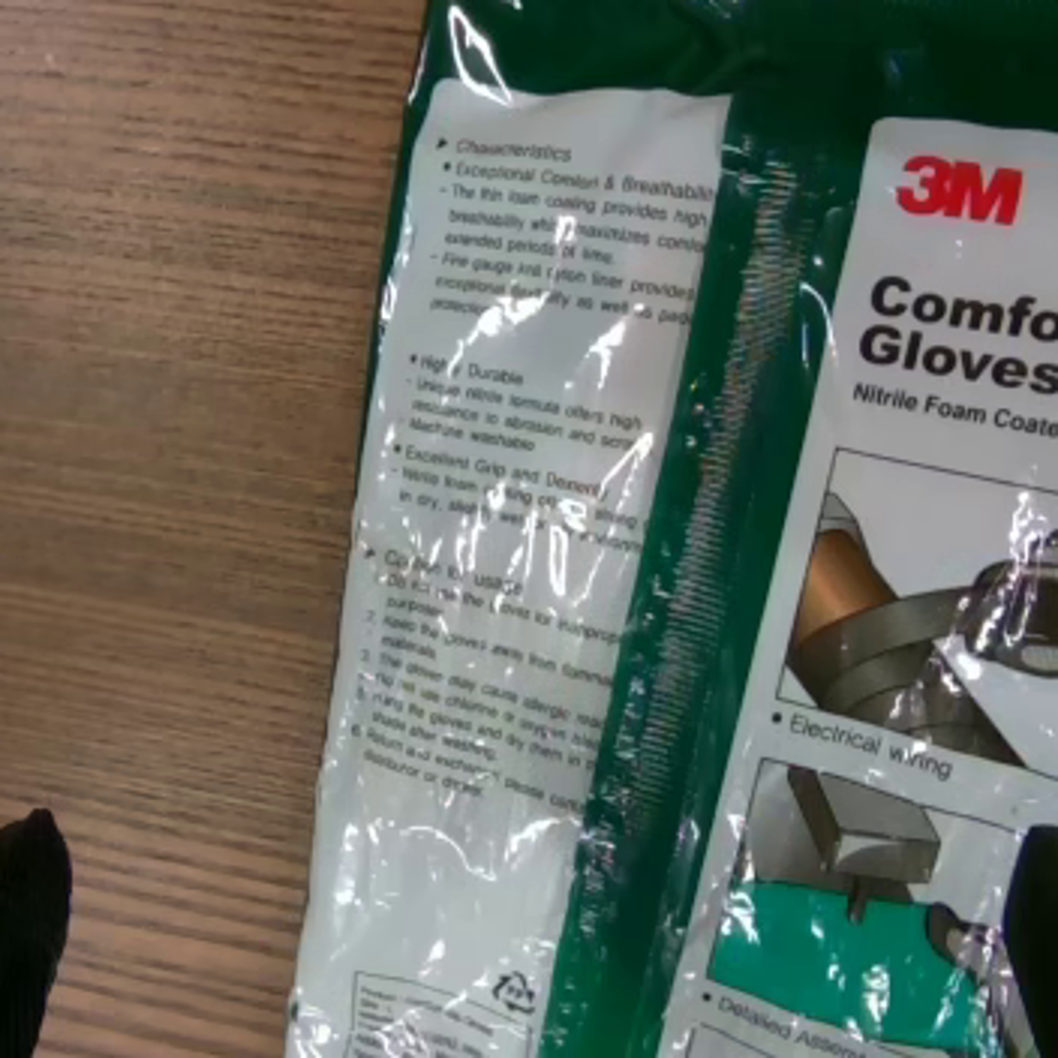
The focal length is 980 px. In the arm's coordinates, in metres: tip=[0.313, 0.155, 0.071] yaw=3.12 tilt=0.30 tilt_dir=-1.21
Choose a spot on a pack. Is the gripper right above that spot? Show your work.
Pack: at (548, 518)
Going straight down, the gripper lands at: (582, 673)
Offset right in the picture ~ -0.006 m
Offset up in the picture ~ 0.025 m
Picture right, in the arm's axes = (cos(yaw), sin(yaw)) = (cos(3.12), sin(3.12)) = (-1.000, 0.022)
Picture up, in the arm's axes = (-sin(yaw), cos(yaw)) = (-0.022, -1.000)
Move = offset right * picture right + offset up * picture up = -0.006 * (-1.000, 0.022) + 0.025 * (-0.022, -1.000) = (0.005, -0.025) m
New position = tip + move = (0.313, 0.155) + (0.005, -0.025) = (0.318, 0.130) m
Distance to move = sqrt(0.005**2 + (-0.025)**2) = 0.025 m
Lined up (within 0.02 m)? 0.025 >= 0.02, so no
